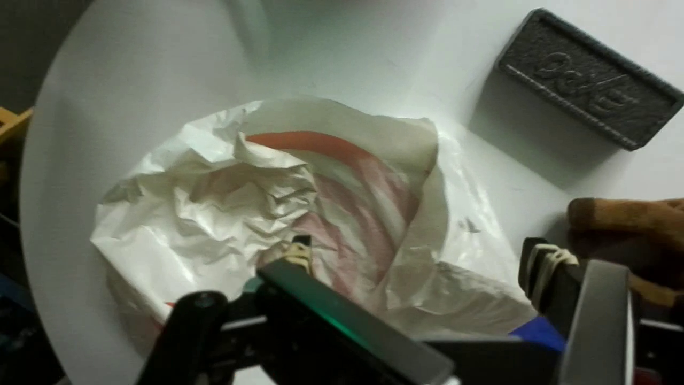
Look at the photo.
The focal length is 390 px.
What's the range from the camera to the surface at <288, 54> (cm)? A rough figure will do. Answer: 37 cm.
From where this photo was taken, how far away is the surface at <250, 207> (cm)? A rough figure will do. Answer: 41 cm.
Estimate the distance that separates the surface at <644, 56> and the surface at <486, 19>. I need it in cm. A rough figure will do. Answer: 12 cm.
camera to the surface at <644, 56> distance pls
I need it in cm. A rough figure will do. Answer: 30 cm.
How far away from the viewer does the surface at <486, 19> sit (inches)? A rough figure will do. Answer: 12 in.
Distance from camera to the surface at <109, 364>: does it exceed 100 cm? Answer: No.
